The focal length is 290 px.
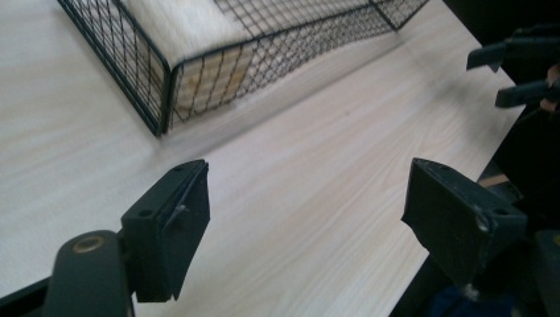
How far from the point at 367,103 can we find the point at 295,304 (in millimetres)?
217

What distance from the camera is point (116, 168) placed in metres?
0.183

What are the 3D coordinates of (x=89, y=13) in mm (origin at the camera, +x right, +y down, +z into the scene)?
(-144, -110, 215)

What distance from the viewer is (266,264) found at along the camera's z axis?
0.199 m

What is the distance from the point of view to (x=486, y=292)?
0.069 meters

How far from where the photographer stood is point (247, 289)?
18.8 centimetres

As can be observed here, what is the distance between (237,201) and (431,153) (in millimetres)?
237

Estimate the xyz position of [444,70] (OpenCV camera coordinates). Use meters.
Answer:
(0.241, -0.129, 0.418)

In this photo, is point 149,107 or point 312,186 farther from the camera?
point 312,186

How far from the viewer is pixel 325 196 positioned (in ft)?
0.794

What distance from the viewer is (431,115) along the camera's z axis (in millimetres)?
356

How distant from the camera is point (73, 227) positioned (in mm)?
162

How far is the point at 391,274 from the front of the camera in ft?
0.782

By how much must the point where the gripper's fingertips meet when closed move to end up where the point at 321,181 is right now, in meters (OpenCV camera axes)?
(0.026, 0.012, 0.133)

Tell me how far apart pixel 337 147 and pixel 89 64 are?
20.9 centimetres

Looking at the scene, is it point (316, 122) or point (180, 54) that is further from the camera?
point (316, 122)

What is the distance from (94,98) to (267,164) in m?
0.131

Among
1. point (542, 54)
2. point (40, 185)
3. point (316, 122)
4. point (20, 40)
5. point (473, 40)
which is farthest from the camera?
point (473, 40)

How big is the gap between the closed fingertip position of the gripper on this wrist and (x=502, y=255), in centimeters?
6.5

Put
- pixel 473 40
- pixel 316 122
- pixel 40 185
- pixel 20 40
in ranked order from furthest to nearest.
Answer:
pixel 473 40 > pixel 316 122 > pixel 20 40 > pixel 40 185

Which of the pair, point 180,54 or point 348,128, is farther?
point 348,128

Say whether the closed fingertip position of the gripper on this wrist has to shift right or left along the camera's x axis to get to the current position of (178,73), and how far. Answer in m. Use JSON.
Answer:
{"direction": "left", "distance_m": 0.059}

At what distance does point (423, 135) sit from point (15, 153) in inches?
14.26

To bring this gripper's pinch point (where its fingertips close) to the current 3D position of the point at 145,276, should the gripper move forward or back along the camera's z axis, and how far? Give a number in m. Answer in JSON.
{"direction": "back", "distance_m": 0.047}

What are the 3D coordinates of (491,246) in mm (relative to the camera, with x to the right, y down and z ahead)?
(48, 20, 65)

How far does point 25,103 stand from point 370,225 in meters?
0.264

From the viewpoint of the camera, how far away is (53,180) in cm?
16.7
